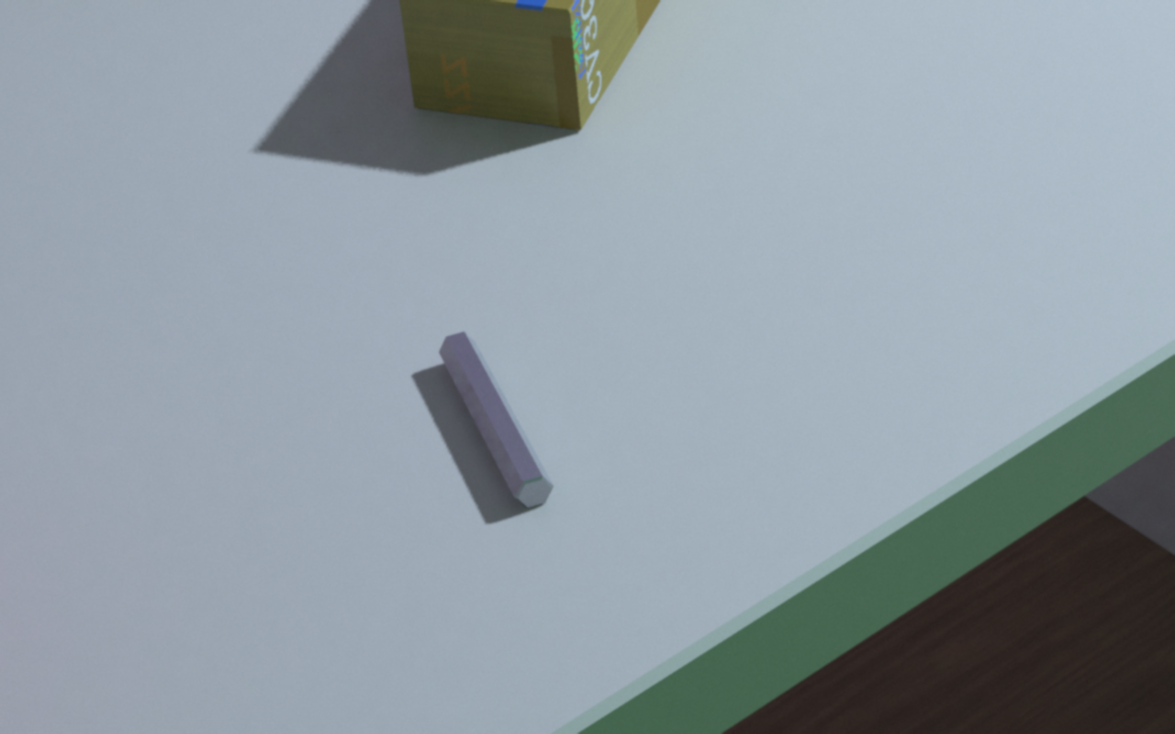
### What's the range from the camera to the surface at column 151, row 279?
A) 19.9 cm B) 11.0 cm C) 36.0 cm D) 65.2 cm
D

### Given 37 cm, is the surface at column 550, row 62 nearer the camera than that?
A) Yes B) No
B

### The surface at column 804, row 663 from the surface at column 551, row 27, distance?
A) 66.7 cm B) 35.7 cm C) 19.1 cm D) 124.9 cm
C

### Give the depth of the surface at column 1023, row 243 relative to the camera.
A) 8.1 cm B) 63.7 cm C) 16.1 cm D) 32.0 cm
B

